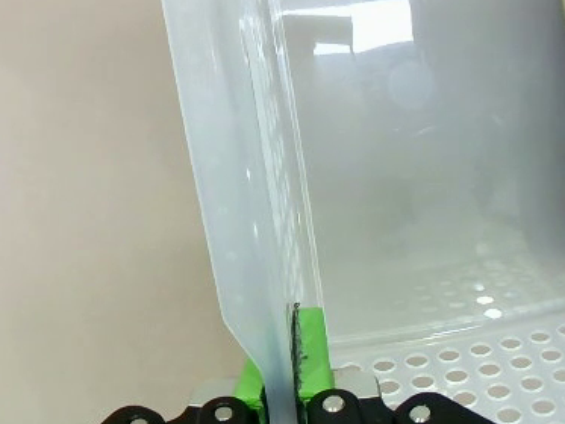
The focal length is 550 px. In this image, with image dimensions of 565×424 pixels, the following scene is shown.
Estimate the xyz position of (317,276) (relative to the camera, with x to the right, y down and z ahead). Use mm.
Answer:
(14, 27, 226)

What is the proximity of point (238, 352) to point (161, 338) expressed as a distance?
1.47 inches

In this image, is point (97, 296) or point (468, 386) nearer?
point (468, 386)

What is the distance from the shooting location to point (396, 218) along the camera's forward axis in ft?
0.708

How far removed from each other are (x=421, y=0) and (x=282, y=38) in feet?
0.181

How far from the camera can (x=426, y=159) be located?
208mm

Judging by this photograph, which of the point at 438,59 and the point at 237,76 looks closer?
the point at 237,76

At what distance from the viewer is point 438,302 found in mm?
224

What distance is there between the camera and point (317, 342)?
0.129m

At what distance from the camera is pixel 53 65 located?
221 millimetres

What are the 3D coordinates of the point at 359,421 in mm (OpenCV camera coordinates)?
(14, 39, 97)

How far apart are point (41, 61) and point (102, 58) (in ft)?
0.103

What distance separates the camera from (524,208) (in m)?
0.208

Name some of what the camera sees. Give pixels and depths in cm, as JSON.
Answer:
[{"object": "basket wall", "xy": [237, 182], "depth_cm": 10.5}]

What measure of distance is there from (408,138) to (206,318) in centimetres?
11.8

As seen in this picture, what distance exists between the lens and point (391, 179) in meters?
0.212

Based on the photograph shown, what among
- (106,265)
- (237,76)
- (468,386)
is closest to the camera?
(237,76)

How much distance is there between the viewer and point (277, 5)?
198mm
